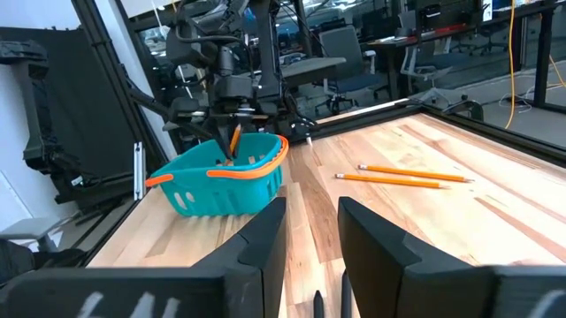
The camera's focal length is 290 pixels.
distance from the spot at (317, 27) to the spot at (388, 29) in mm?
836 mm
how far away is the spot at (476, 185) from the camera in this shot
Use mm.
419 mm
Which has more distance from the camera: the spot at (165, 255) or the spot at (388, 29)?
the spot at (388, 29)
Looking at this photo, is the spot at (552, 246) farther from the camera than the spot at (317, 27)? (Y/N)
N
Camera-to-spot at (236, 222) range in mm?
477 mm
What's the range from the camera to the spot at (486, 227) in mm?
342 mm
